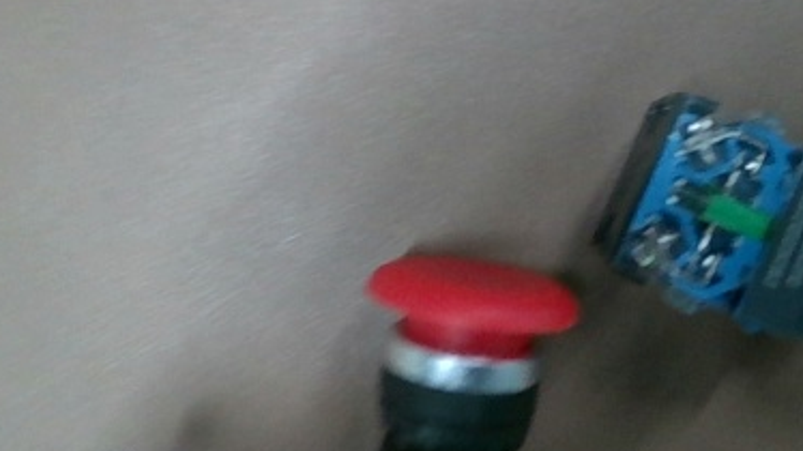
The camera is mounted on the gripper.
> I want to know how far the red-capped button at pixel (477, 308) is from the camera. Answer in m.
I'd estimate 0.147 m.
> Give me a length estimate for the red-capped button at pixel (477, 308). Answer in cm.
Somewhere around 3.8 cm.
